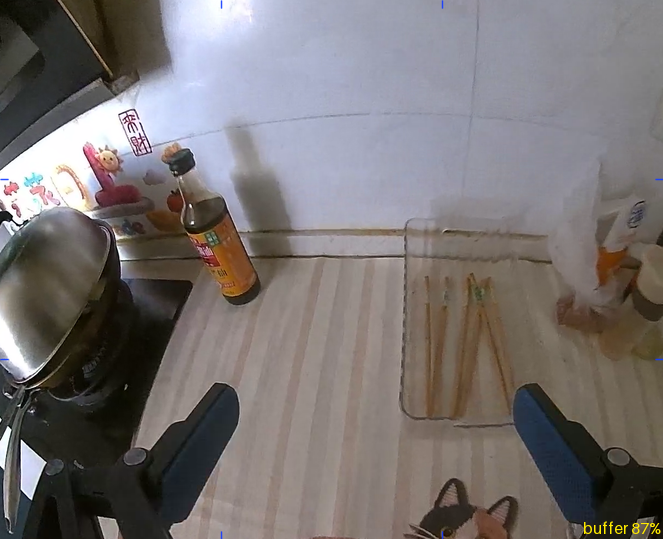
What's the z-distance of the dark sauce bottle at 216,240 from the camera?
approximately 404 mm

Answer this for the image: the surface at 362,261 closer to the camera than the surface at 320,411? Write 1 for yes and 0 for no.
0

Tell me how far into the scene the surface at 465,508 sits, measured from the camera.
approximately 264 mm

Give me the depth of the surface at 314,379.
approximately 401 mm

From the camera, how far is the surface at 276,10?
approximately 274 mm

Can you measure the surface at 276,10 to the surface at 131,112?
approximately 260 mm

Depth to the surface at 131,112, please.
approximately 385 mm

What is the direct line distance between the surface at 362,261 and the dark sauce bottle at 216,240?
approximately 226 mm

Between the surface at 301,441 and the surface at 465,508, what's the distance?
approximately 202 mm

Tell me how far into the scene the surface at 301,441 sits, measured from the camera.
approximately 350 mm

